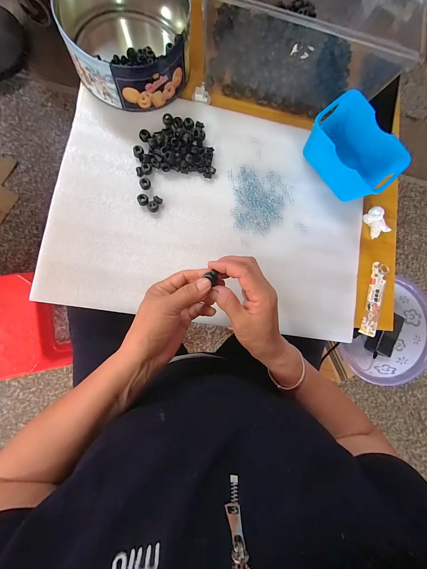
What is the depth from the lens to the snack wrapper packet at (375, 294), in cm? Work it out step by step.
Edges: (381, 263), (366, 336)
Real span across the view ≈ 13.4 cm
Span in pixels = √((381 - 366)² + (336 - 263)²) = 75 px
Focal length ≈ 230 px
Depth = focal length × real span / span in pixels = 230 × 13.4 / 75 = 41.1 cm
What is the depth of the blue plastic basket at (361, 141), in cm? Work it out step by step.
Edges: (321, 111), (385, 189)
Real span across the view ≈ 17.0 cm
Span in pixels = √((385 - 321)² + (189 - 111)²) = 101 px
Depth = focal length × real span / span in pixels = 230 × 17.0 / 101 = 38.7 cm
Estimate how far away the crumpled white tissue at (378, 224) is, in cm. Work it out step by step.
Edges: (373, 206), (384, 233)
Real span across the view ≈ 5.2 cm
Span in pixels = √((384 - 373)² + (233 - 206)²) = 29 px
Depth = focal length × real span / span in pixels = 230 × 5.2 / 29 = 41.2 cm
